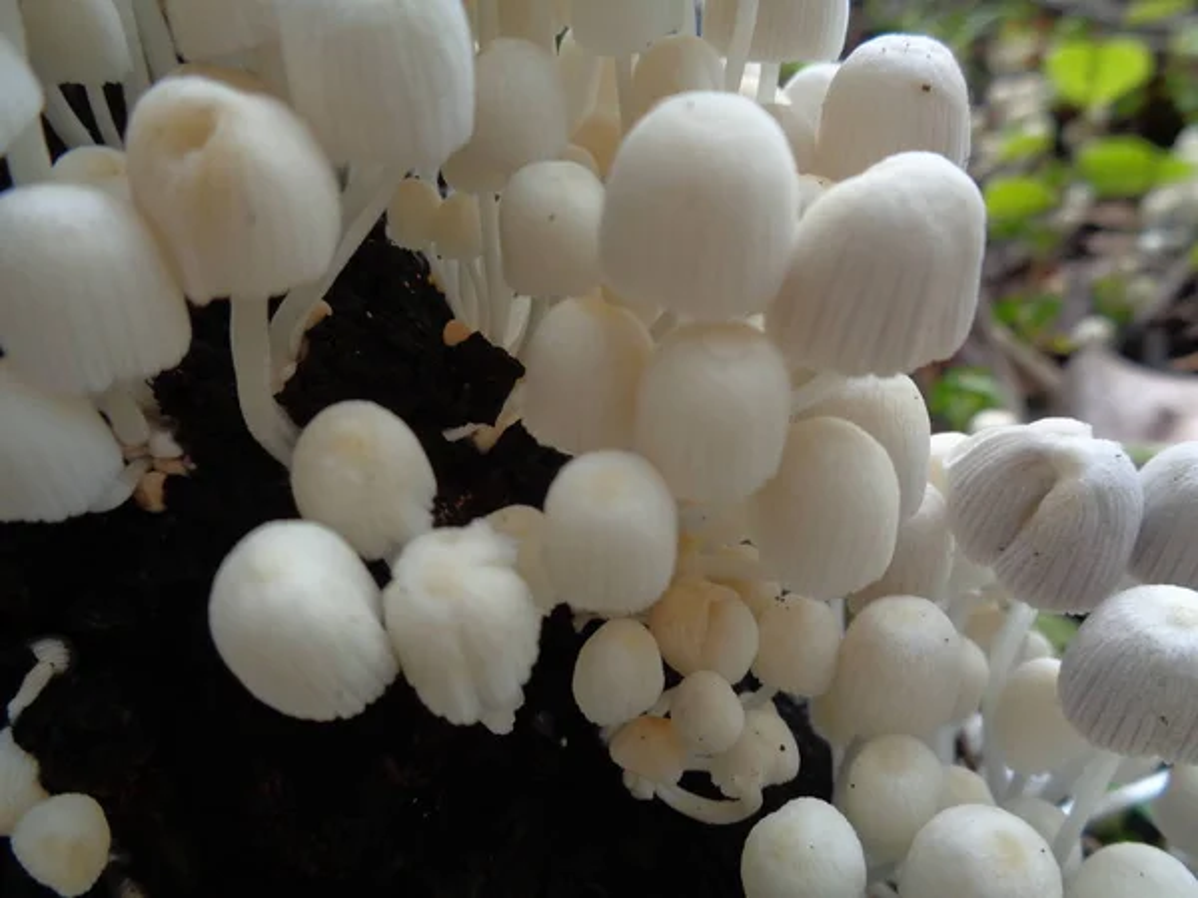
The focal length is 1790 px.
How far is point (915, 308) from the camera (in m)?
0.08
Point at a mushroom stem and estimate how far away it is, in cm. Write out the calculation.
Position in the image: (356, 232)
Edges: (274, 370), (386, 168)
Span in pixels = √((386 - 274)² + (370 - 168)²) = 231 px
Actual span ≈ 1.2 cm
Distance from the camera = focal length · actual span / span in pixels = 1790 · 1.2 / 231 = 9.3 cm
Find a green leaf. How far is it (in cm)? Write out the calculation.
Position in the image: (1099, 70)
Edges: (1047, 74), (1155, 62)
Span in pixels = √((1155 - 1047)² + (74 - 62)²) = 109 px
Actual span ≈ 1.7 cm
Distance from the camera = focal length · actual span / span in pixels = 1790 · 1.7 / 109 = 27.9 cm
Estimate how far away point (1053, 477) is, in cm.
9.6
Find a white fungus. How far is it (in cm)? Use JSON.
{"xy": [464, 625], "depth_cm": 8.2}
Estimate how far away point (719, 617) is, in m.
0.09
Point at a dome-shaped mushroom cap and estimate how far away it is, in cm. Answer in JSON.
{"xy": [701, 208], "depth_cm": 7.9}
